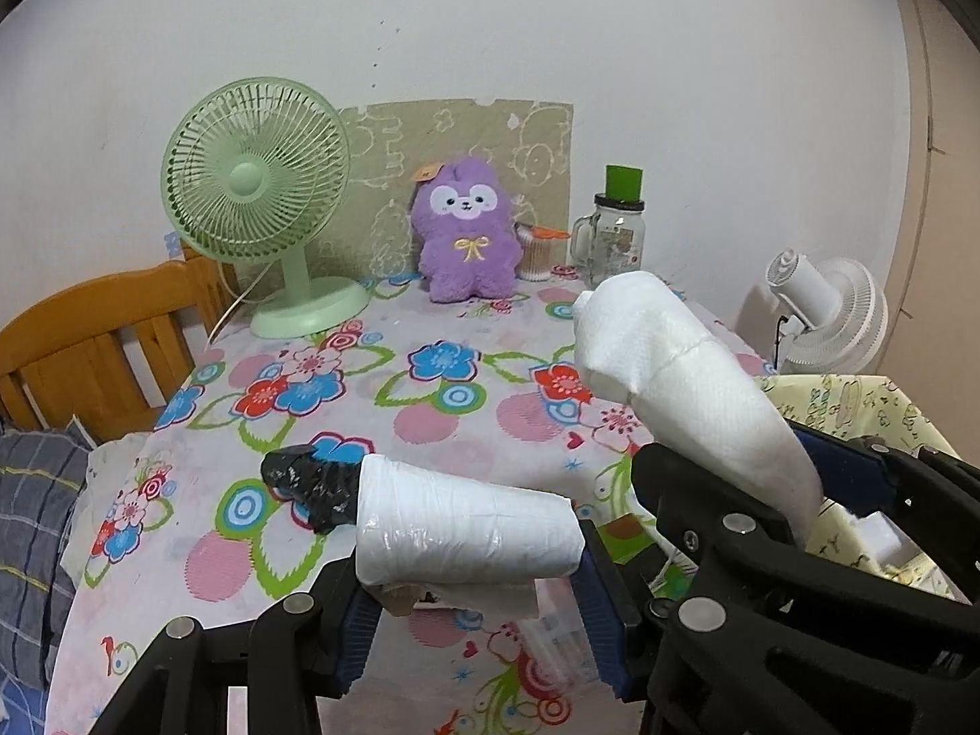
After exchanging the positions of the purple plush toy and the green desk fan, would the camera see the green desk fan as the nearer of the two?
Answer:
No
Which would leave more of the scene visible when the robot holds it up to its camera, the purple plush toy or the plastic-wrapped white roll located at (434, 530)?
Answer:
The plastic-wrapped white roll
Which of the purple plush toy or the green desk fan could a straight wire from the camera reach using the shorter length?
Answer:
The green desk fan
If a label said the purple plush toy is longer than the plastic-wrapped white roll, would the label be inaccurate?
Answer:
No
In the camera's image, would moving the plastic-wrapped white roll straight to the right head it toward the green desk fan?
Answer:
No
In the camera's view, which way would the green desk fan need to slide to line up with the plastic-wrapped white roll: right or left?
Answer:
Right
